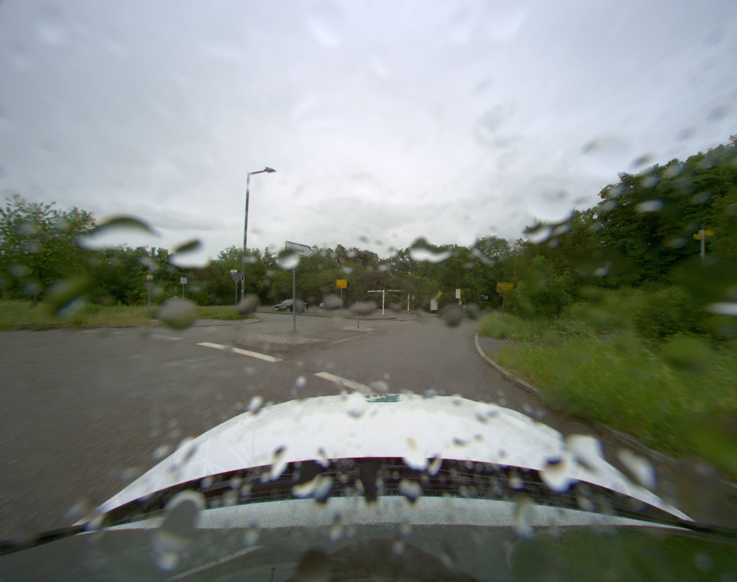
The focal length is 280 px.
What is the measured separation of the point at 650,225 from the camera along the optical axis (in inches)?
1032

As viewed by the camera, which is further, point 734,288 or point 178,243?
point 178,243

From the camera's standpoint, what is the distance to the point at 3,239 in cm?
1749

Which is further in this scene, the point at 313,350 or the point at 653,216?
the point at 653,216

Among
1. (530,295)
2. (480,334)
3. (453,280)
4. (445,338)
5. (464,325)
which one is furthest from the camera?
(453,280)

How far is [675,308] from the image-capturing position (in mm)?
6037

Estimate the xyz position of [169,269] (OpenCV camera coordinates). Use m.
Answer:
(-29.19, -2.78, 39.46)

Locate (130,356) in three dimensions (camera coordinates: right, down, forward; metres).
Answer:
(-5.30, 1.44, 5.99)

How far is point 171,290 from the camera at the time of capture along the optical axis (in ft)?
114

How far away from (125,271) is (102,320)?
4279 centimetres

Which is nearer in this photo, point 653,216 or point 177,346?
point 177,346

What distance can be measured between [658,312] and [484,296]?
56.8 m

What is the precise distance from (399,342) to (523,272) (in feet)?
39.9

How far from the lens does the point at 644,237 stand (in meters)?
26.7

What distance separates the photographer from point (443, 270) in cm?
5809

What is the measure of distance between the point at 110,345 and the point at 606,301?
987 inches

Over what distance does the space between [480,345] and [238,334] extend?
7936mm

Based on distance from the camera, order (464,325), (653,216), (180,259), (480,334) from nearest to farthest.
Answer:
1. (480,334)
2. (464,325)
3. (653,216)
4. (180,259)

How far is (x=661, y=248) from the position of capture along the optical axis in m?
26.7

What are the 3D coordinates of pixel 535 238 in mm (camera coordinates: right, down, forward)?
(9594, -2993, 16369)

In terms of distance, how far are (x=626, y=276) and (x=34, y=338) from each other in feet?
126

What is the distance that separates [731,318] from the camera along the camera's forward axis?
5.54m

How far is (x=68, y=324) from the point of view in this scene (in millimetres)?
10005
